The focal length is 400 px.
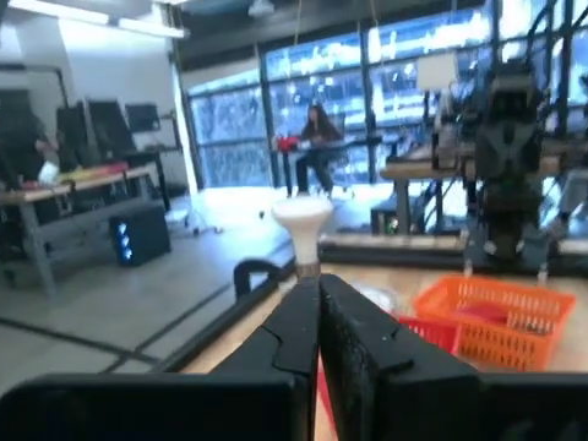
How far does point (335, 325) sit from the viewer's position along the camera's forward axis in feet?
0.277

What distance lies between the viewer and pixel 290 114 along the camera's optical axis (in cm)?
485.0

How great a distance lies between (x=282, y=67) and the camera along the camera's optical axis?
477.6 centimetres

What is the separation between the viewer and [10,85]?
3573 mm

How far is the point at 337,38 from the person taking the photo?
14.594 ft

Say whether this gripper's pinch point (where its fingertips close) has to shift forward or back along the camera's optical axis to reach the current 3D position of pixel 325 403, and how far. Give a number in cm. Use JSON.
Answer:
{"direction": "forward", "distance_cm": 24.7}

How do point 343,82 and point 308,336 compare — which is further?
point 343,82

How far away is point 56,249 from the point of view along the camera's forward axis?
141.87 inches

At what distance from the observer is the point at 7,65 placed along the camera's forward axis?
11.834 feet

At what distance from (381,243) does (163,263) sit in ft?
9.746

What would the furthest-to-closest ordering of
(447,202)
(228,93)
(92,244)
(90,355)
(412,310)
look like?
(228,93)
(92,244)
(447,202)
(90,355)
(412,310)

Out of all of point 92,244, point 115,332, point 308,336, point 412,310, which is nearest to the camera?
point 308,336

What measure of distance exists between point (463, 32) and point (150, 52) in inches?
142.38

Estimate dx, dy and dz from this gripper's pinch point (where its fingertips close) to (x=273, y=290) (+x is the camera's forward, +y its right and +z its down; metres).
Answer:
(0.589, -0.043, 0.104)

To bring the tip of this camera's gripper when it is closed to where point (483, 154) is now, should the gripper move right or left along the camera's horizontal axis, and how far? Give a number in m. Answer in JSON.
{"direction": "right", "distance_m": 0.229}

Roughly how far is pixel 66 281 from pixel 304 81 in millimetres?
3288

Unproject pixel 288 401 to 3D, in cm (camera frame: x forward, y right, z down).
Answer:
(3.5, -0.1, 1.6)

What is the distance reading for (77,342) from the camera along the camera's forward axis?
2.287 meters

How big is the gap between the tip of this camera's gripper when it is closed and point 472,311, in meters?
0.456

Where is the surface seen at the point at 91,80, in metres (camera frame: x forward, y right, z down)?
(4.223, -2.193, -1.516)

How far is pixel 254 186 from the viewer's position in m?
5.239

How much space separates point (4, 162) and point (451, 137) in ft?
11.718

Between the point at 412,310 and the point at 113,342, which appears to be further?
the point at 113,342

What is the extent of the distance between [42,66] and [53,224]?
1809 mm

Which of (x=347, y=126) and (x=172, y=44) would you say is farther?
(x=172, y=44)

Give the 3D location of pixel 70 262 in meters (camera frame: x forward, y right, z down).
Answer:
(3.858, -2.219, 0.420)

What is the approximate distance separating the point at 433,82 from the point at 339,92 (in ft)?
7.112
